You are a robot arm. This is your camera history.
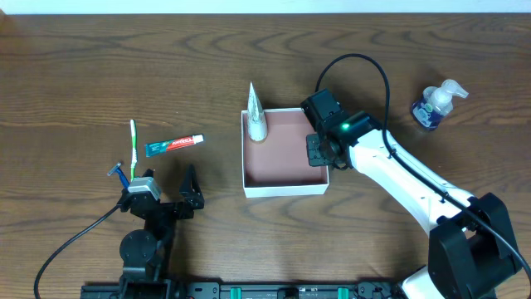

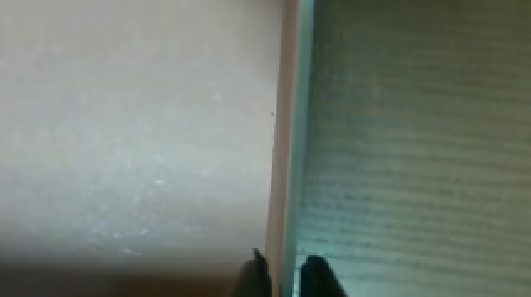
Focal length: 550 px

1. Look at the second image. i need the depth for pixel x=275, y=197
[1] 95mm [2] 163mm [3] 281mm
[2]
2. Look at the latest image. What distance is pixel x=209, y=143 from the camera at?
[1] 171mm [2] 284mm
[1]
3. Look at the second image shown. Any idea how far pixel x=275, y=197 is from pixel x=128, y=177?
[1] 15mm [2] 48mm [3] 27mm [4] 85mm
[2]
